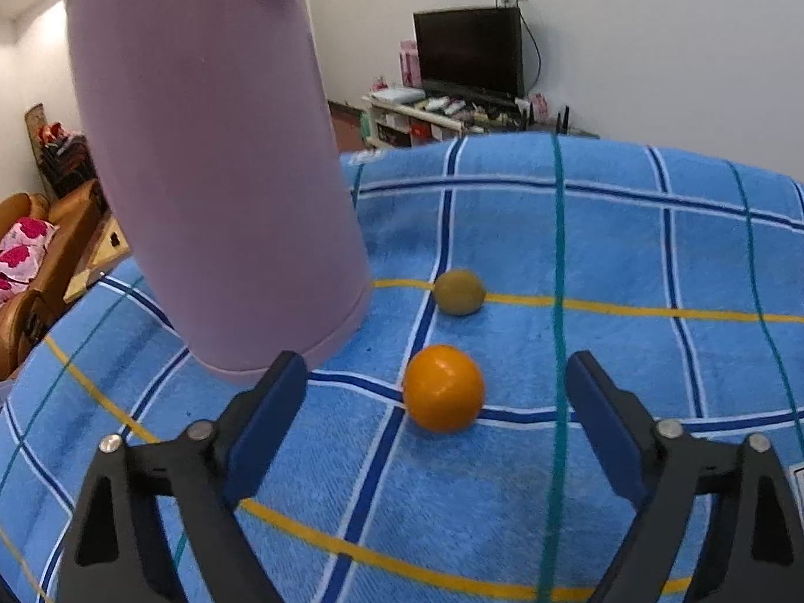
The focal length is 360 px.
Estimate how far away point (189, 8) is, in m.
0.077
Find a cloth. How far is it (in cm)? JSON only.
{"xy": [692, 272], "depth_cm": 19.3}
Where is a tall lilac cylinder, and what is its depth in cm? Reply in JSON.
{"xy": [203, 108], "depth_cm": 10.2}
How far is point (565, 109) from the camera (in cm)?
128.1
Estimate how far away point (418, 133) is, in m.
1.898
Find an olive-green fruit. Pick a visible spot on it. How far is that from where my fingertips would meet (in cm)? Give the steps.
Where the fingertips would meet: at (434, 352), depth ≈ 13.1 cm
Olive-green fruit: at (459, 293), depth ≈ 19.7 cm
Ahead = object depth - fingertip depth = 19.7 - 13.1 = 6.6 cm
Right of the fingertips ≈ 1.4 cm
Down from the fingertips ≈ -1.6 cm
Total distance = √(ahead² + right² + down²) = √(6.6² + 1.4² + (-1.6)²) = 6.9 cm
